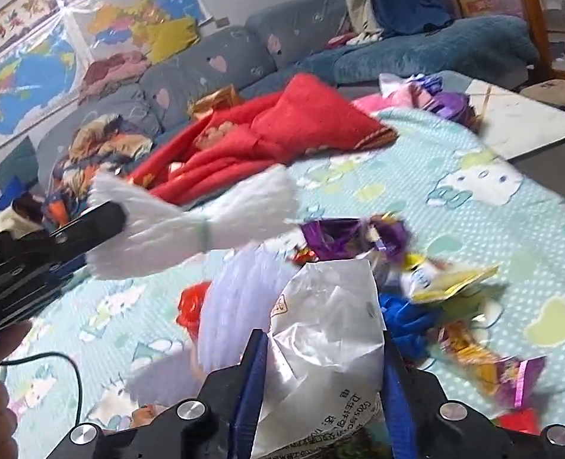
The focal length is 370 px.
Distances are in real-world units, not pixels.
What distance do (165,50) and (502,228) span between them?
114.79 inches

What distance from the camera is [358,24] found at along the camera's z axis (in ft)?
7.256

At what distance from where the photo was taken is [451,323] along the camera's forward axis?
0.205 metres

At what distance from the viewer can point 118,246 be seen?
185mm

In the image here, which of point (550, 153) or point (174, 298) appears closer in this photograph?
point (174, 298)

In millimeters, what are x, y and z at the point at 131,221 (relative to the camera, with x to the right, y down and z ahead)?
(-83, -5, 189)

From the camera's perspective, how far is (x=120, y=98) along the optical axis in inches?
90.37

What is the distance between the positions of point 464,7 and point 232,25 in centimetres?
180.6

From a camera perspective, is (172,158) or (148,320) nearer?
(148,320)

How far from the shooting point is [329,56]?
7.286ft

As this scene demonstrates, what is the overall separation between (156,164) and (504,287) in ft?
2.146

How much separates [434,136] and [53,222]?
77.75 inches

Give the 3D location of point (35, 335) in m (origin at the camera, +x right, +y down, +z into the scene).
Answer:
(-0.417, 0.165, 0.487)

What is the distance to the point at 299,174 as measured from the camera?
509mm

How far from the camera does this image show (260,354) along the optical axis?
4.14 inches

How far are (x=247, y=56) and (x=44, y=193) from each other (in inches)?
68.25

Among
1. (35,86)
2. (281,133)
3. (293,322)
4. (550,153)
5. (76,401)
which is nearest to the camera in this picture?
(293,322)

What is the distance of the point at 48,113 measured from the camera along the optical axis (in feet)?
7.645

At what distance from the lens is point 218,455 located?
0.064m

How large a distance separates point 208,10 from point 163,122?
110.8 centimetres

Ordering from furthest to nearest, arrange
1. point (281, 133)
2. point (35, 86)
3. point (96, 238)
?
point (35, 86) → point (281, 133) → point (96, 238)

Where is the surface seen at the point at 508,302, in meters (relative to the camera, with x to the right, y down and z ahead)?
(0.150, 0.047, 0.205)

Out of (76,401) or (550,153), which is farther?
(550,153)
